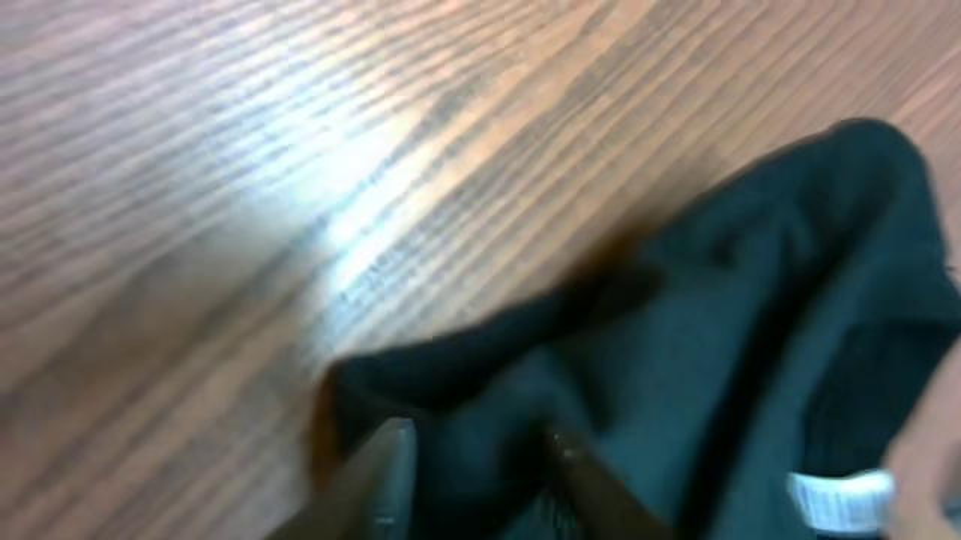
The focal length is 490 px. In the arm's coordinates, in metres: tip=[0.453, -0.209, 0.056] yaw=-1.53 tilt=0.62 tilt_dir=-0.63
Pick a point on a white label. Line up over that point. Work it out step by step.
White label: pixel (843, 503)
Spot straight below the gripper: (401, 384)
Error right in the image ~ 0.184 m
Error up in the image ~ -0.061 m
Image right, in the arm's axes = (cos(yaw), sin(yaw)) = (cos(-1.53), sin(-1.53)) = (0.041, -0.999)
Image up, in the arm's axes = (-sin(yaw), cos(yaw)) = (0.999, 0.041)
Move = error right * image right + error up * image up = 0.184 * (0.041, -0.999) + (-0.061) * (0.999, 0.041) = (-0.053, -0.186) m
Target = tip + move = (0.453, -0.209) + (-0.053, -0.186) = (0.400, -0.395) m
Distance to move = sqrt((-0.053)**2 + (-0.186)**2) = 0.193 m
Lined up before moving (within 0.02 m)? 0.193 >= 0.02, so no
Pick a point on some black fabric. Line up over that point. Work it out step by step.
Black fabric: pixel (736, 360)
Spot straight below the gripper: (401, 384)
Error right in the image ~ 0.104 m
Error up in the image ~ 0.006 m
Image right, in the arm's axes = (cos(yaw), sin(yaw)) = (cos(-1.53), sin(-1.53)) = (0.041, -0.999)
Image up, in the arm's axes = (-sin(yaw), cos(yaw)) = (0.999, 0.041)
Move = error right * image right + error up * image up = 0.104 * (0.041, -0.999) + 0.006 * (0.999, 0.041) = (0.010, -0.104) m
Target = tip + move = (0.453, -0.209) + (0.010, -0.104) = (0.463, -0.313) m
Distance to move = sqrt(0.010**2 + (-0.104)**2) = 0.104 m
Lined up before moving (within 0.02 m)? 0.104 >= 0.02, so no
